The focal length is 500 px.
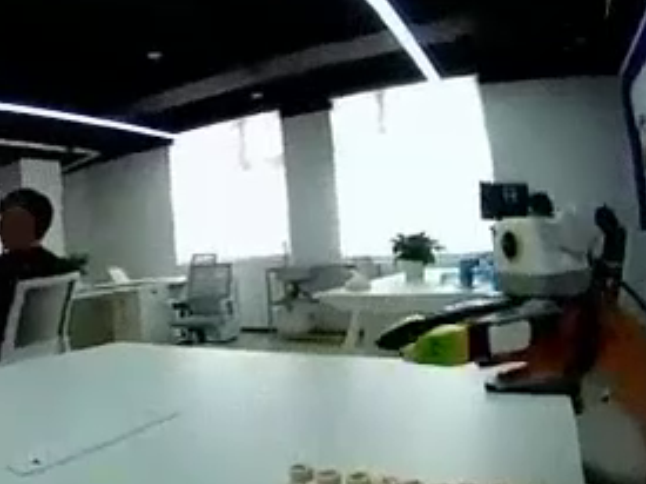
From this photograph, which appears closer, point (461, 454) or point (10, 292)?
point (461, 454)

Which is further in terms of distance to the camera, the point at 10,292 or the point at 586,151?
the point at 586,151

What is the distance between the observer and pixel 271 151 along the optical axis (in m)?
5.552

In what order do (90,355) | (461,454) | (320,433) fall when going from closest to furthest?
(461,454) < (320,433) < (90,355)

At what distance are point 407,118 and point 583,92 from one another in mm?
1887

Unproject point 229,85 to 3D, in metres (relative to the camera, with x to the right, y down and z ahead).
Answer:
(-0.874, -1.558, 4.716)

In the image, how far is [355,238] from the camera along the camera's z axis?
508.1 cm

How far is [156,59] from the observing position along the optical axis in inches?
159.26

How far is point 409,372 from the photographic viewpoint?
91.5 cm

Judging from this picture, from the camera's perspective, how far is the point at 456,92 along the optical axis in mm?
4786

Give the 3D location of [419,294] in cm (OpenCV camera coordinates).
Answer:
(46.9, 24.5, 236.1)

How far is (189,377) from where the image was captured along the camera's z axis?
0.928 m

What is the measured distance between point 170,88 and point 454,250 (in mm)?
3274

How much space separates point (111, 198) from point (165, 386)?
600.7 cm

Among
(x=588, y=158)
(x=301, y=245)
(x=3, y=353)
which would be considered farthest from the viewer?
(x=301, y=245)

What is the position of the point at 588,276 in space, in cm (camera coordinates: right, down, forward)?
(23.1, 2.4, 38.3)

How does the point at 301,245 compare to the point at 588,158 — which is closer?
the point at 588,158

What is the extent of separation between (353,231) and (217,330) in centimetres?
169.6

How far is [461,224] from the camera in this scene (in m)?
4.705

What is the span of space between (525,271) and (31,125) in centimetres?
609.3

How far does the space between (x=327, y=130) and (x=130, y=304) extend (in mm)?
2733

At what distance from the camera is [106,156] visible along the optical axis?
20.572 ft

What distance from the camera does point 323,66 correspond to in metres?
4.644
